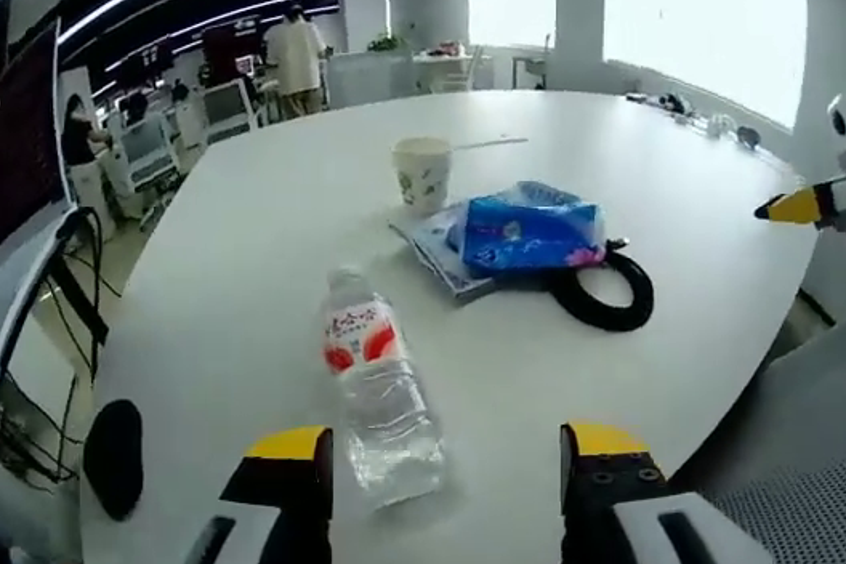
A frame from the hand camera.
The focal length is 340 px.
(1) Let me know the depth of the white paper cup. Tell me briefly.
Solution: Looks like 345mm.
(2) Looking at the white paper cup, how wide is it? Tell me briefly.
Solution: Looks like 60mm.
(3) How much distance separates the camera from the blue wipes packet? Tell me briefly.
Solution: Somewhere near 317mm.
